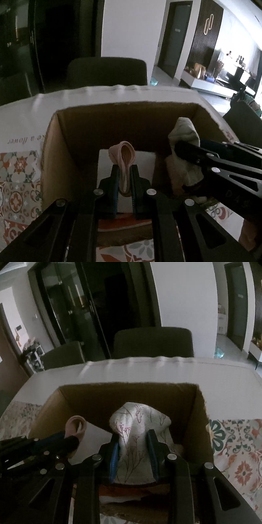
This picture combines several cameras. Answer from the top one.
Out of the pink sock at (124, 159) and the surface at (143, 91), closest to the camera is the pink sock at (124, 159).
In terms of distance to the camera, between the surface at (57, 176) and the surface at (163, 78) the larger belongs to the surface at (163, 78).
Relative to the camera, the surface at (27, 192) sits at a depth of 6.9 in.
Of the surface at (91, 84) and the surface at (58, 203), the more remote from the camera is the surface at (91, 84).
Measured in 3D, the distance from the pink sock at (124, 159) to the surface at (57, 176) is 3.1 in.
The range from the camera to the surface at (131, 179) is 3.8 in.
